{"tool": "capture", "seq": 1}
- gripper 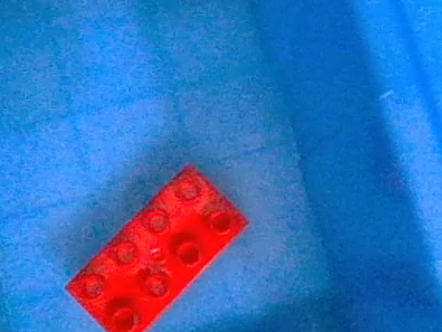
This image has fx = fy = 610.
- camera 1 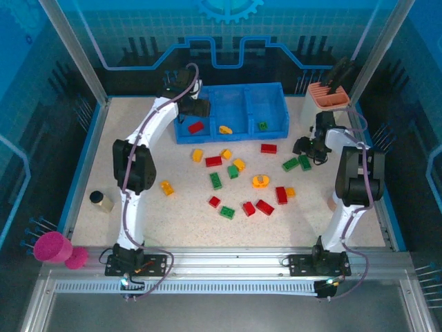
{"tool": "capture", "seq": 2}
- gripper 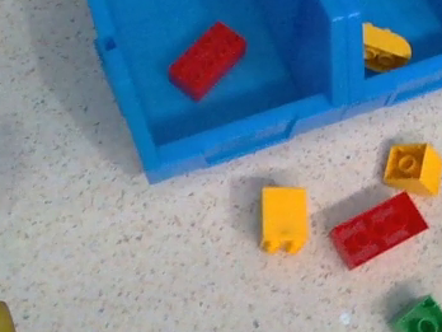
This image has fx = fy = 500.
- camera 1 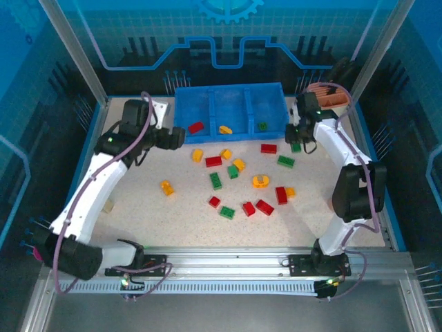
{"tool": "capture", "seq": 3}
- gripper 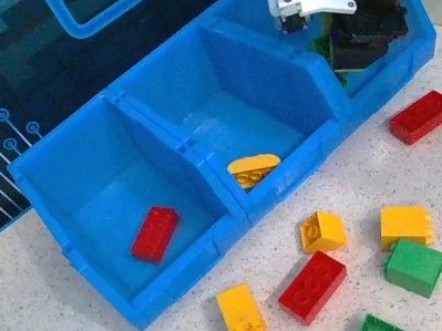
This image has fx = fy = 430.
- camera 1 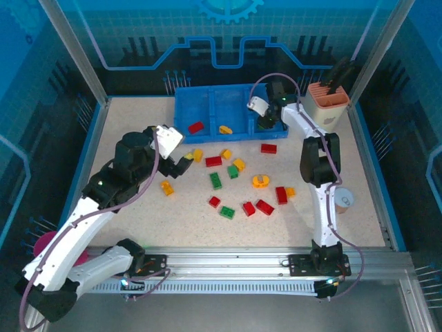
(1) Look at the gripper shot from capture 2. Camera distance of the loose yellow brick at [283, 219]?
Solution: Around 34.8 centimeters.
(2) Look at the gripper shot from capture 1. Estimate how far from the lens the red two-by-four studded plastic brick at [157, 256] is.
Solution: Somewhere near 22.0 centimeters.
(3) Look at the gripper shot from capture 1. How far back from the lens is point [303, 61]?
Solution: I'd say 19.6 centimeters.
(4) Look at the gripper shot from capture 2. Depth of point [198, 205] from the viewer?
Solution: It's roughly 38.3 centimeters from the lens.
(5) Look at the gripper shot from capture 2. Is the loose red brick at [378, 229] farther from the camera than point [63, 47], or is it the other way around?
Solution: Probably point [63, 47].
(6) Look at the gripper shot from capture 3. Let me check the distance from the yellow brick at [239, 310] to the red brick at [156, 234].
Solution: 14.1 centimeters or so.
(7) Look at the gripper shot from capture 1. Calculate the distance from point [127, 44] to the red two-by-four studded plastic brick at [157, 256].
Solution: Looks like 8.9 centimeters.
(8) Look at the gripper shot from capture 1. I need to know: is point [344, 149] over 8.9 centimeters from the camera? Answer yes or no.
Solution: yes
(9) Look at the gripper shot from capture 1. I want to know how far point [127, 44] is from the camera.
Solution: The camera is 24.8 centimeters from point [127, 44].
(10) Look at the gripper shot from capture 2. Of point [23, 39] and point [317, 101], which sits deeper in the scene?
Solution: Point [23, 39] is deeper.
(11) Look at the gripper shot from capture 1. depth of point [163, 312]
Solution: Maybe 23.6 centimeters.
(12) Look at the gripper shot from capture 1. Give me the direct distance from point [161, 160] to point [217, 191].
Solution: Just about 3.2 centimeters.
